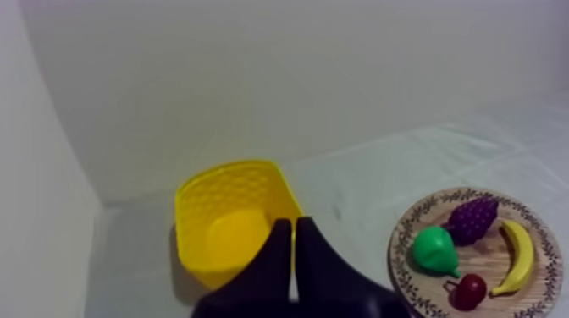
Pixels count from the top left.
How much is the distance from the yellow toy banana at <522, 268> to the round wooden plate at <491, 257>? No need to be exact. about 3 in
